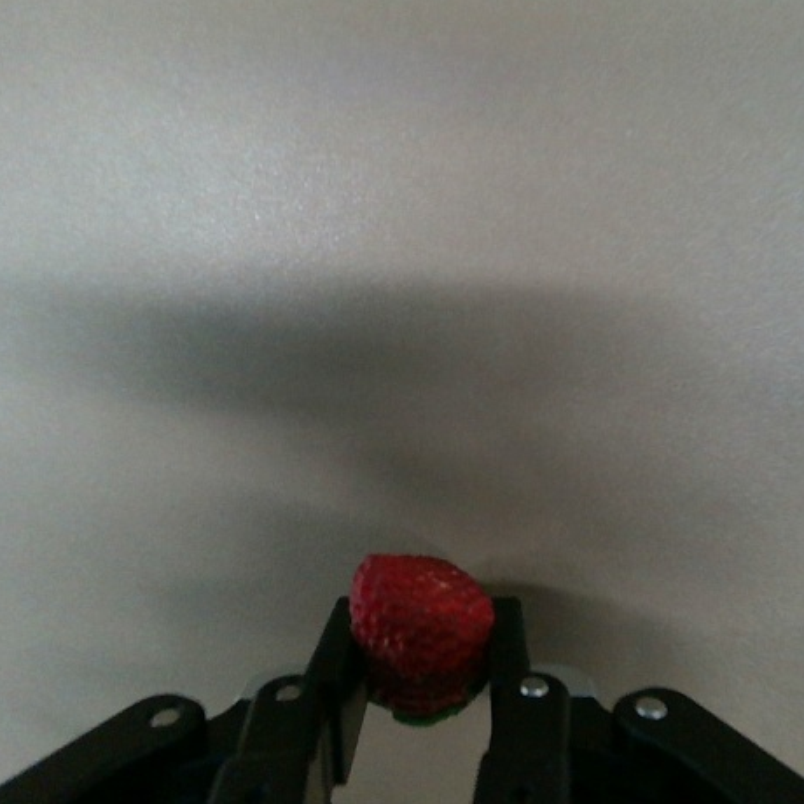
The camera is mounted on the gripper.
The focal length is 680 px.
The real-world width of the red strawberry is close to 0.027 meters.
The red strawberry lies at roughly 0.132 meters from the camera.
